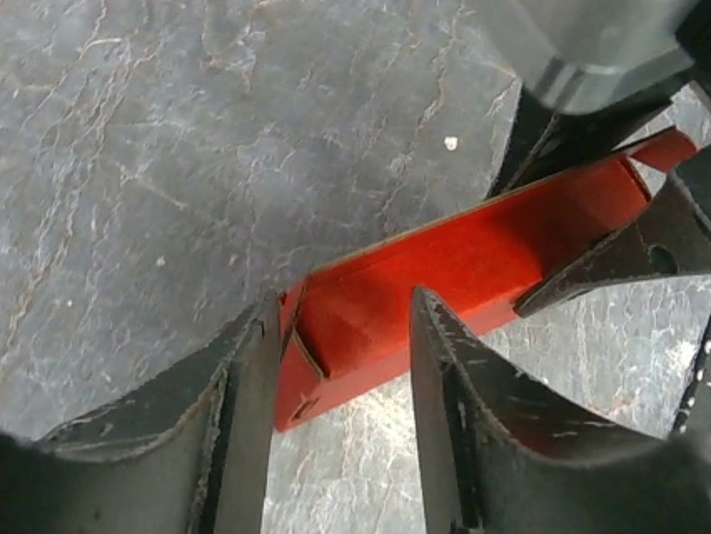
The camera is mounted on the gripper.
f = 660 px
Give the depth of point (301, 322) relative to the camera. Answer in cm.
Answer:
16.7 centimeters.
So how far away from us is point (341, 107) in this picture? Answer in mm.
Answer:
It's 278 millimeters away.
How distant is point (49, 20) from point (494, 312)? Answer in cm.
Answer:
Best guess: 20.1 centimeters.
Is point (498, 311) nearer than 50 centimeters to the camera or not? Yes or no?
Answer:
Yes.
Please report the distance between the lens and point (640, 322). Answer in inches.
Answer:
Somewhere near 11.7 inches.
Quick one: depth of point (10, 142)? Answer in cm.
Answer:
Point (10, 142) sits about 23.2 centimeters away.
